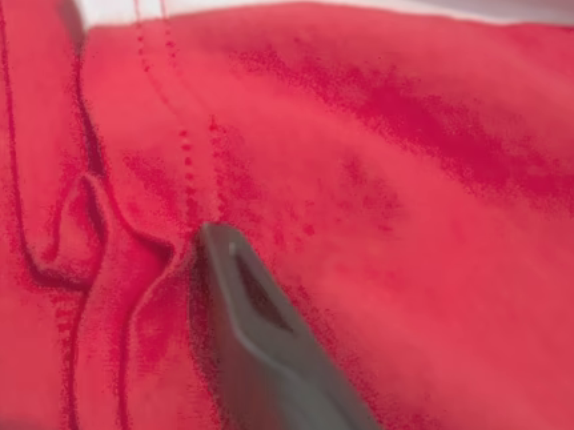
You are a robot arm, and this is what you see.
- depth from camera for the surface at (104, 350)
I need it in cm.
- Approx. 9.5 cm.
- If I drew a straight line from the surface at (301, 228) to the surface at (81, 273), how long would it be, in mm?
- Approx. 36 mm.
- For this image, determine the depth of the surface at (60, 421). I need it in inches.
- Approx. 3.6 in.
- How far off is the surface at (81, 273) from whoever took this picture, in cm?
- Approx. 9.8 cm.
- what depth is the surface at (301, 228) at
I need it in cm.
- Approx. 10.9 cm.
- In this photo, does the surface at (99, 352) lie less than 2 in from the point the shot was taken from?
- No.
